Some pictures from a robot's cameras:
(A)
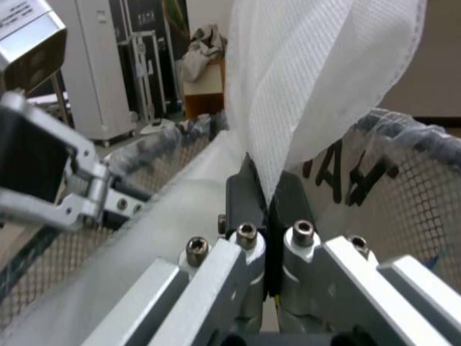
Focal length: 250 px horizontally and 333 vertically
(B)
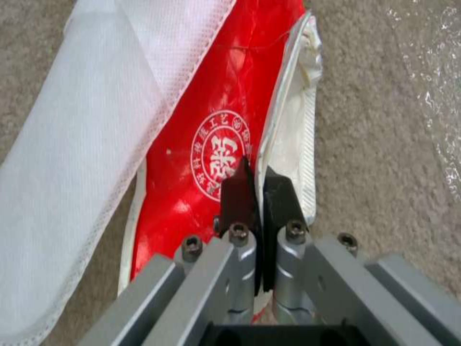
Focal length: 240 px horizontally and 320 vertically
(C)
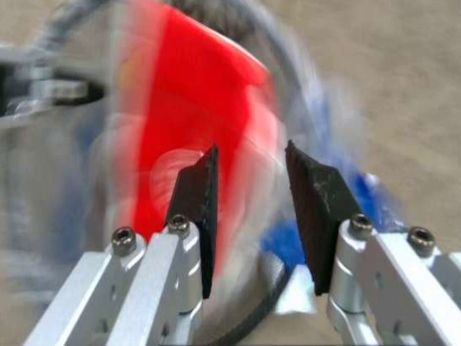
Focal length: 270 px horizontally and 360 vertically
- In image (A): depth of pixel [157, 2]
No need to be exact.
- I'd estimate 2.9m.
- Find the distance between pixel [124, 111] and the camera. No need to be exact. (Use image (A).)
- Close to 2.4m.
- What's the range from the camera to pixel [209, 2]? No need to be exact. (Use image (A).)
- It's roughly 2.2m from the lens.
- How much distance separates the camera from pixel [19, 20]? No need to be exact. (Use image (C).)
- About 0.7m.
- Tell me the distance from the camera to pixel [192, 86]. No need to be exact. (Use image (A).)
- I'd estimate 1.9m.
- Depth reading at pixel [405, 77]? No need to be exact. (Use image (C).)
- 0.7m.
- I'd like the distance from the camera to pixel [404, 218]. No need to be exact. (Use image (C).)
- That's 0.5m.
